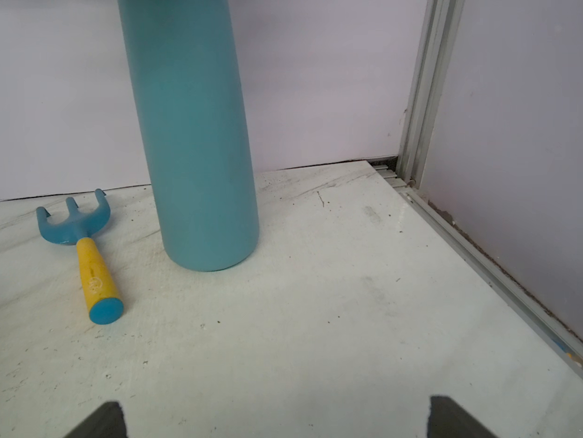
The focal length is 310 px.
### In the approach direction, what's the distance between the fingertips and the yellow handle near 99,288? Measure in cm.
Roughly 15.0 cm.

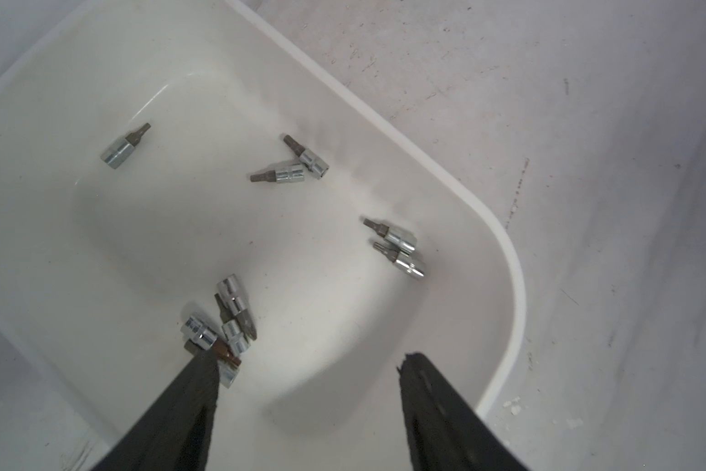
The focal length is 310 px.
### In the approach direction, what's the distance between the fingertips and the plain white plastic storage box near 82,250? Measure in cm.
Roughly 8.8 cm.

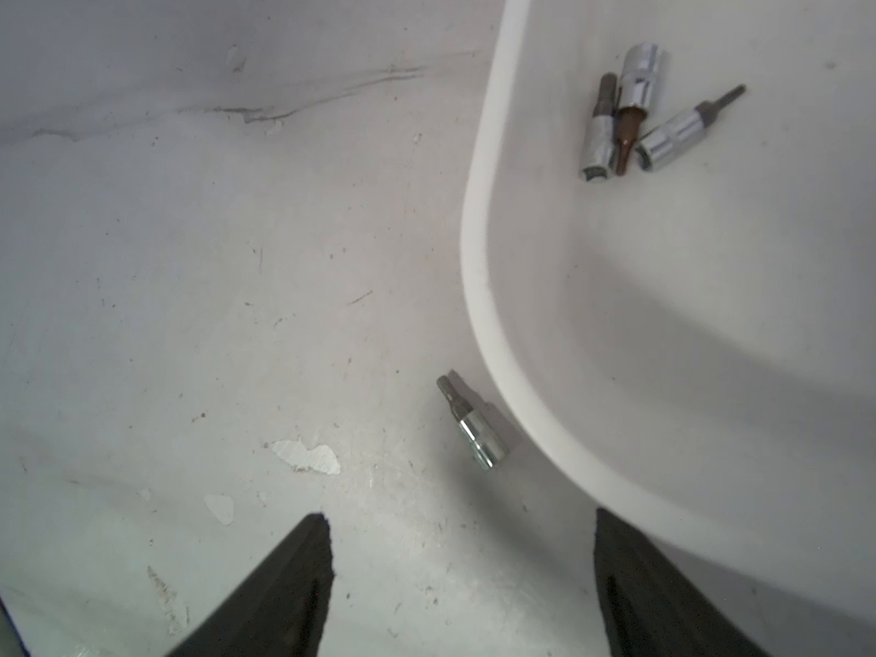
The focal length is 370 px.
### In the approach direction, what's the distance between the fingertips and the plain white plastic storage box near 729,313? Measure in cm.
Roughly 3.9 cm.

